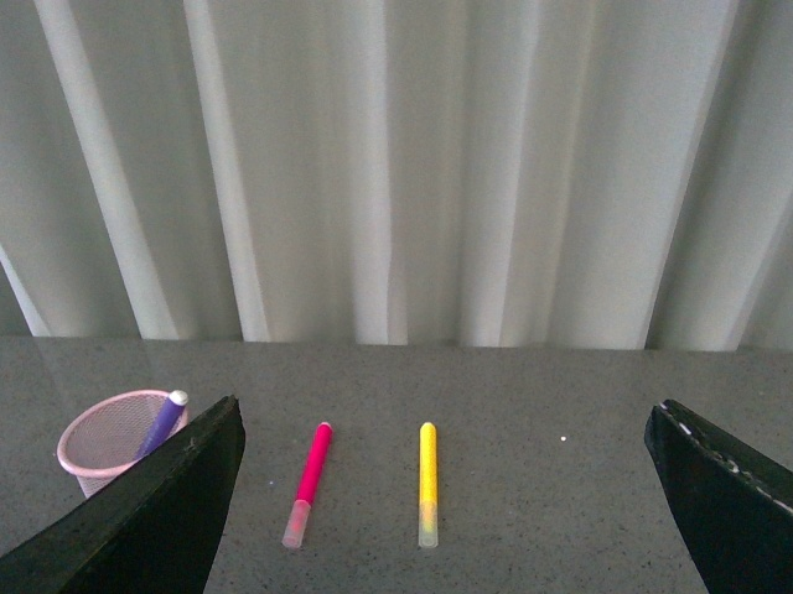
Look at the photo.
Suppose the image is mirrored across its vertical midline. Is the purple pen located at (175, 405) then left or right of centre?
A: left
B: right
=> B
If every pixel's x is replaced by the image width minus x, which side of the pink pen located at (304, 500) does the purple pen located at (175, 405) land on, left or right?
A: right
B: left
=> A
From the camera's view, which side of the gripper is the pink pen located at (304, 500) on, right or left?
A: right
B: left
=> B
